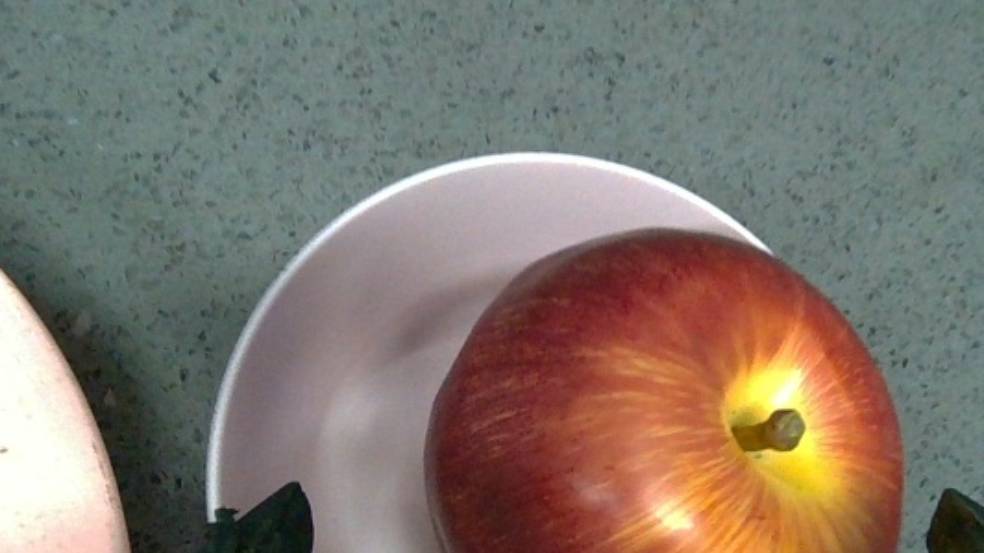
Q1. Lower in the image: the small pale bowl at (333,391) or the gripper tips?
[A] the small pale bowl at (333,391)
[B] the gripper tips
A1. B

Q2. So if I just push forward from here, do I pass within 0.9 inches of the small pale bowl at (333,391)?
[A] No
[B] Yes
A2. A

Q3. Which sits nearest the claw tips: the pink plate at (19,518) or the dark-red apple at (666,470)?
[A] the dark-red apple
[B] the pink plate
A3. A

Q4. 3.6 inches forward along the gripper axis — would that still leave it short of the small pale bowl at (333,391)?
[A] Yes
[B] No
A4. B

